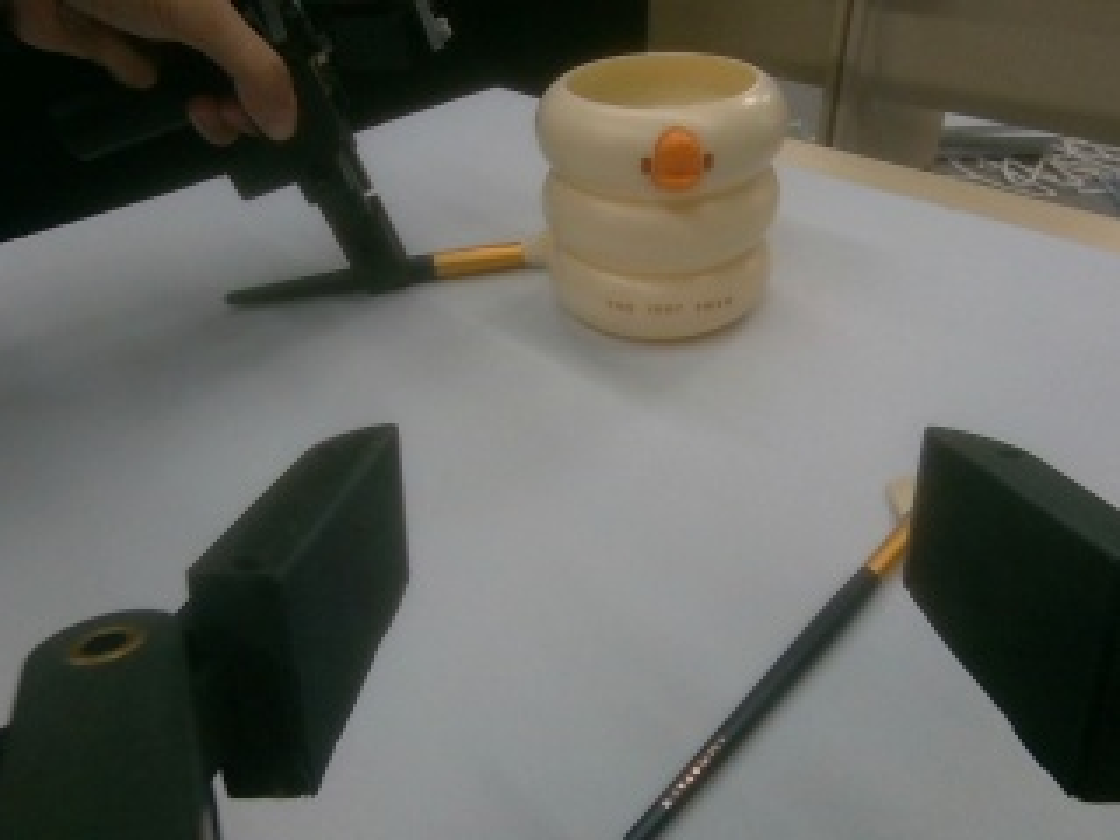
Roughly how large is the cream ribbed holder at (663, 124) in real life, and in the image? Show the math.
Physical size ≈ 13.0 cm
Edges: (661, 54), (661, 337)
Size in pixels = 337 − 54 = 283 px
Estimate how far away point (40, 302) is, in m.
0.386
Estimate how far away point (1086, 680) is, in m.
0.071
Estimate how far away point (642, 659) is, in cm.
21.3
